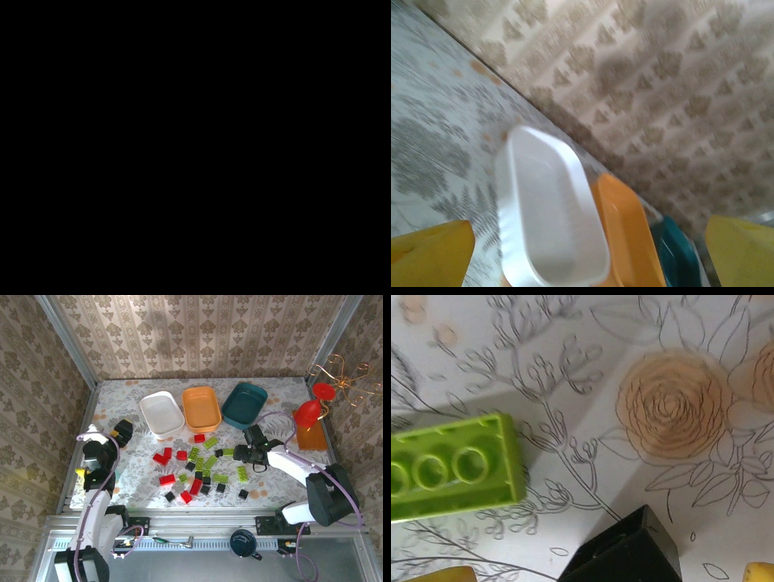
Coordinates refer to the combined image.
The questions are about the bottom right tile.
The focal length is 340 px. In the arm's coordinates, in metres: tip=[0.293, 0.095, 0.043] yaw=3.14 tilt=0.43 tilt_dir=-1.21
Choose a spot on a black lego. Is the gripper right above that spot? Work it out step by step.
Black lego: pixel (625, 570)
Where the gripper would land: (610, 580)
Gap right in the picture ≈ 0.004 m
Gap up in the picture ≈ 0.003 m
Picture right, in the arm's axes = (cos(yaw), sin(yaw)) = (cos(3.14), sin(3.14)) = (-1.000, 0.002)
Picture up, in the arm's axes = (-sin(yaw), cos(yaw)) = (-0.002, -1.000)
Move = gap right × picture right + gap up × picture up = 0.004 × (-1.000, 0.002) + 0.003 × (-0.002, -1.000) = (-0.004, -0.003) m
New position = tip + move = (0.293, 0.095) + (-0.004, -0.003) = (0.289, 0.092) m
Length of the move = √((-0.004)² + (-0.003)²) = 0.005 m
Lined up (within 0.02 m)? 0.005 < 0.02, so yes
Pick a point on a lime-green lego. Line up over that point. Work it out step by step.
Lime-green lego: pixel (435, 471)
Where the gripper would land: (610, 580)
Gap right in the picture ≈ -0.068 m
Gap up in the picture ≈ 0.029 m
Picture right, in the arm's axes = (cos(yaw), sin(yaw)) = (cos(3.14), sin(3.14)) = (-1.000, 0.002)
Picture up, in the arm's axes = (-sin(yaw), cos(yaw)) = (-0.002, -1.000)
Move = gap right × picture right + gap up × picture up = -0.068 × (-1.000, 0.002) + 0.029 × (-0.002, -1.000) = (0.068, -0.029) m
New position = tip + move = (0.293, 0.095) + (0.068, -0.029) = (0.361, 0.066) m
Length of the move = √(0.068² + (-0.029)²) = 0.074 m
Lined up to begin with (within 0.02 m)? 0.074 ≥ 0.02, so no
